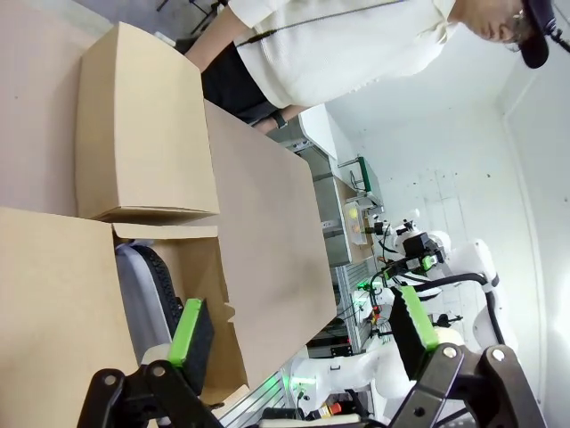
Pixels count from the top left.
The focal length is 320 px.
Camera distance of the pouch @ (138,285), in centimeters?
Close to 30.4 cm.

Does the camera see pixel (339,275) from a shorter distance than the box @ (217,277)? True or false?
False

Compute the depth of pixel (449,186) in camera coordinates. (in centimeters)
The camera is 317.8 cm from pixel (449,186).

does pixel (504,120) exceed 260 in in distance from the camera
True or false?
False

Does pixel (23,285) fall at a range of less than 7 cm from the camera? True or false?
False

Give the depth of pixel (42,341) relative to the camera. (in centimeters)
Roughly 15.3 cm from the viewpoint.

